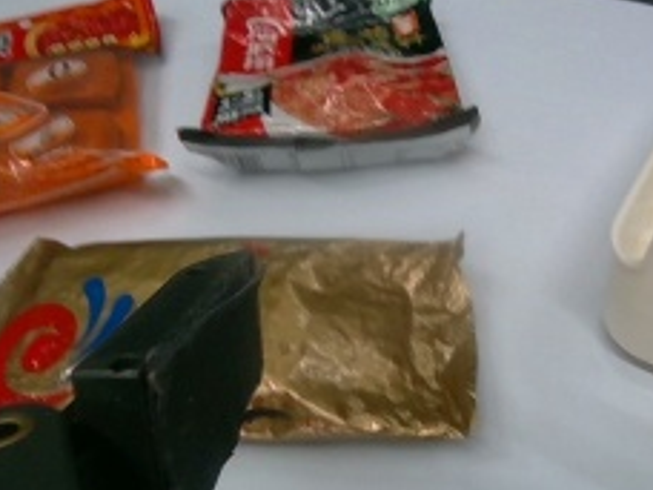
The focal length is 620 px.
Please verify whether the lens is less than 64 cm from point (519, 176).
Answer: yes
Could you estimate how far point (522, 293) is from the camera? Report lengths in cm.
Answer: 26.4 cm
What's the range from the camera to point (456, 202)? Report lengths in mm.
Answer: 315 mm
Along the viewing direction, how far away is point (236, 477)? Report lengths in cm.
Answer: 22.0 cm
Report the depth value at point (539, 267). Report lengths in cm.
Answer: 27.5 cm
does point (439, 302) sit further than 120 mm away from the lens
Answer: yes
